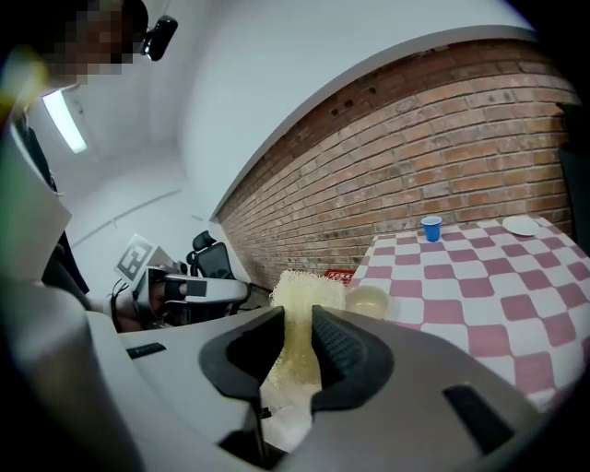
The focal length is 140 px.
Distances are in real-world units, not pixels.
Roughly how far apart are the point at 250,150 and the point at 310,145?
400 mm

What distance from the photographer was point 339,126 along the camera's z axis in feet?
1.79

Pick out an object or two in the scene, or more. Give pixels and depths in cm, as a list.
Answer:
- pale yellow scrubbing sponge (297, 293): 12.2 cm

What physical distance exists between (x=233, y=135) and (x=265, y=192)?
509mm

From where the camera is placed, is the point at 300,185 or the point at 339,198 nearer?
the point at 339,198

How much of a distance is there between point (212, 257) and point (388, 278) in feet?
5.71

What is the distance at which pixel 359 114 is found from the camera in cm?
46.7

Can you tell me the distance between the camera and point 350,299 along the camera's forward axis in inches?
12.99

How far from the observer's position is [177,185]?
2016 millimetres

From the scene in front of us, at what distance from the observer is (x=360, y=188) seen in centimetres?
62.2

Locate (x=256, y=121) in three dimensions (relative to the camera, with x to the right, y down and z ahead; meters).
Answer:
(-0.230, -0.683, 0.661)

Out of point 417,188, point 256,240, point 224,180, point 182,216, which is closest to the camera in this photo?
point 417,188

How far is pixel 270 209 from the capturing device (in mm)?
1168

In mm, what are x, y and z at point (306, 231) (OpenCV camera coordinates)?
(75, -45, 997)

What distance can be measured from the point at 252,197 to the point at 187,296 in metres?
1.26

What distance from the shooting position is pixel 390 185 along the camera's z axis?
527mm

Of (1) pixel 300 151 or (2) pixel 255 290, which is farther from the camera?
(2) pixel 255 290

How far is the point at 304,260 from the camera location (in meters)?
1.16
